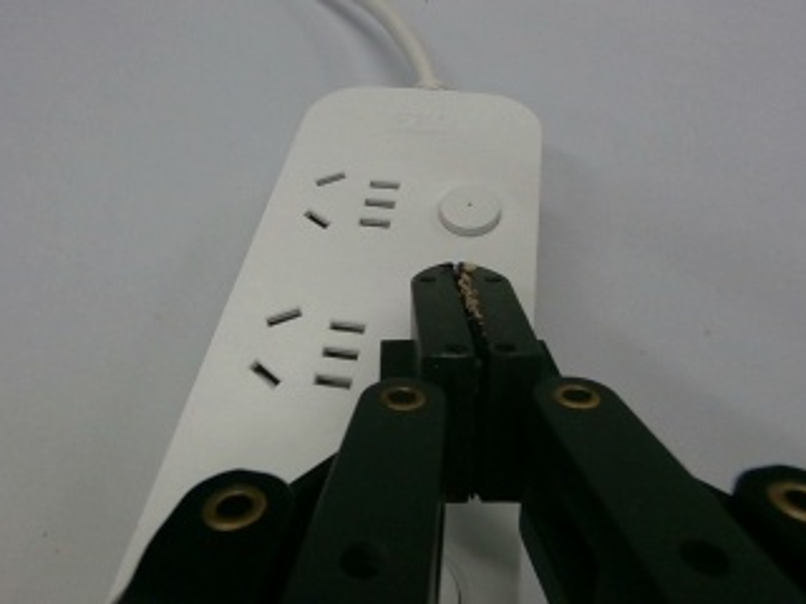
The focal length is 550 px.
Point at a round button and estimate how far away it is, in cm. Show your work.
Position in the image: (472, 210)
Endpoints: (439, 210), (499, 210)
Apparent size = 499 - 439 = 60 px
Real size ≈ 1.4 cm
Distance from the camera = focal length * real size / apparent size = 550 * 1.4 / 60 = 12.8 cm
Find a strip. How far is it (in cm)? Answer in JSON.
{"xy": [379, 265], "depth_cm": 12.6}
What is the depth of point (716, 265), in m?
0.160
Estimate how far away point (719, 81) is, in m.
0.212
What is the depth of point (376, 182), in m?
0.142
